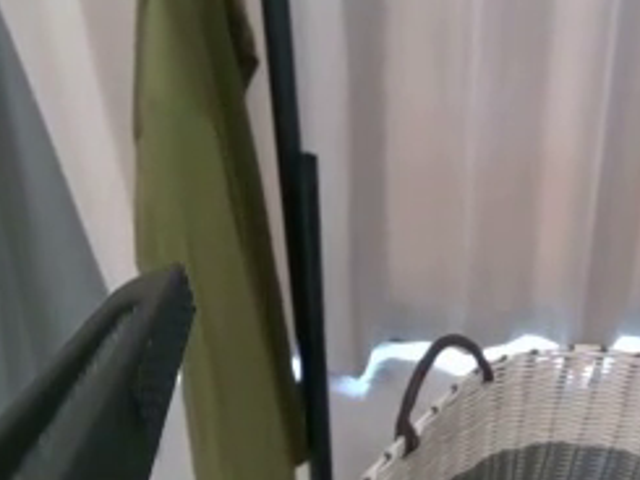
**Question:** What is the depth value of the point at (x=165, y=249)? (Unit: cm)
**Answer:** 51.9cm

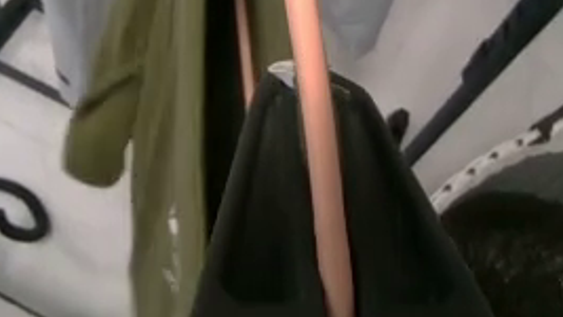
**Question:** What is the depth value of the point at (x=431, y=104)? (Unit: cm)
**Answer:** 129.1cm

